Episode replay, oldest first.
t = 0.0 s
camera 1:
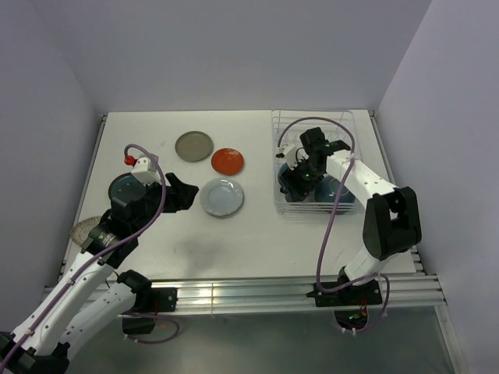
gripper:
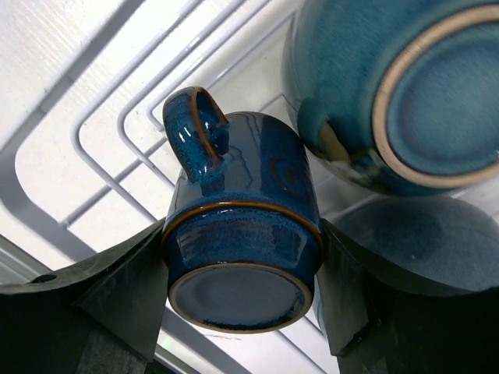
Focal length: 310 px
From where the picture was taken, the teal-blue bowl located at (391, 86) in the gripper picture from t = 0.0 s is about 10.1 cm away.
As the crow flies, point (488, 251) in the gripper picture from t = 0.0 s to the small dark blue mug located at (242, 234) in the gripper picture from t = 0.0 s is 14.9 cm.
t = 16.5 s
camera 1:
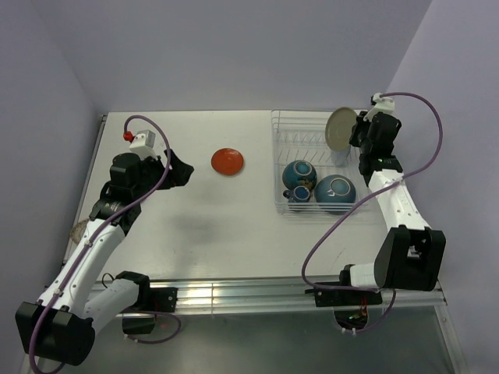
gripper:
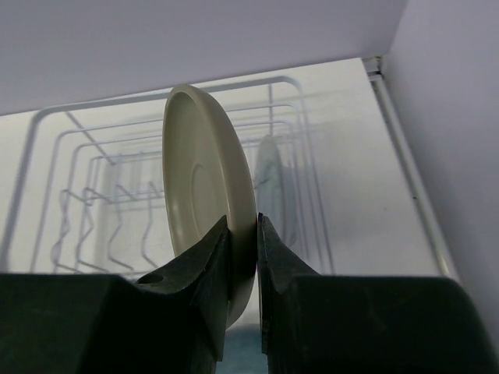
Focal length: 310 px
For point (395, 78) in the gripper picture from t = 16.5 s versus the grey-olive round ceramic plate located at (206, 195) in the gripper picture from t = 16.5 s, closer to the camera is the grey-olive round ceramic plate located at (206, 195) in the gripper picture from t = 16.5 s.
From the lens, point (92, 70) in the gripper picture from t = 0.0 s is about 20.0 cm away.
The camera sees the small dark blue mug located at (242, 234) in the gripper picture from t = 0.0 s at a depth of 10.0 cm.
